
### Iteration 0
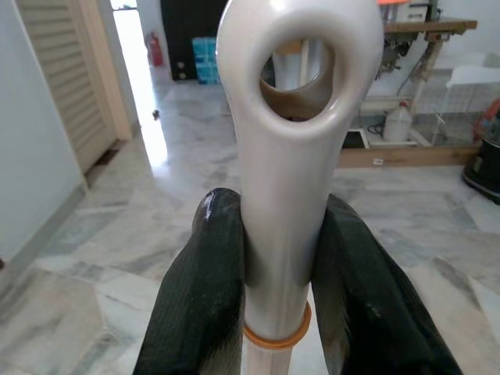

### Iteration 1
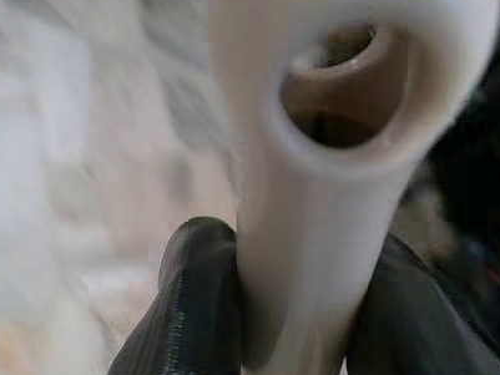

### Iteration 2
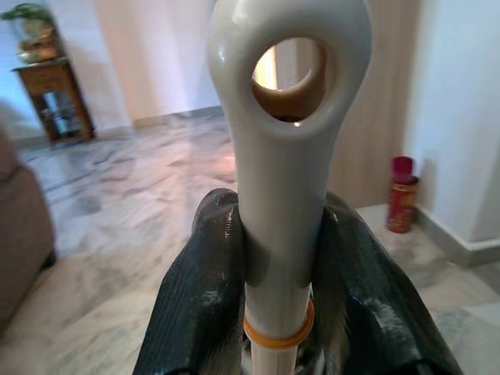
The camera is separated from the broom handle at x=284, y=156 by 6.2 cm.
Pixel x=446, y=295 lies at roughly 96.7 cm from the camera.
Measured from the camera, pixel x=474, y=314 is 90.8 cm away.
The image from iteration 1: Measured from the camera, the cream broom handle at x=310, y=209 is 6.2 cm away.
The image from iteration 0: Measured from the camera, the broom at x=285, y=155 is 6.3 cm away.
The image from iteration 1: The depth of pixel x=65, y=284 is 82.2 cm.
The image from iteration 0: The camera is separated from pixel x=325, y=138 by 6.3 cm.
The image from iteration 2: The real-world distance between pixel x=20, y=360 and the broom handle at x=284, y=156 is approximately 125.1 cm.
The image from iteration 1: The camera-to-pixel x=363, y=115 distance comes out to 6.4 cm.
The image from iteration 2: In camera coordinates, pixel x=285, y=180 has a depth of 6.5 cm.
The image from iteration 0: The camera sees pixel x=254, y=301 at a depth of 9.4 cm.
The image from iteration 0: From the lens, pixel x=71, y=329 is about 93.3 cm away.
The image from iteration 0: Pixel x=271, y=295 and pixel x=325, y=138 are 5.0 cm apart.
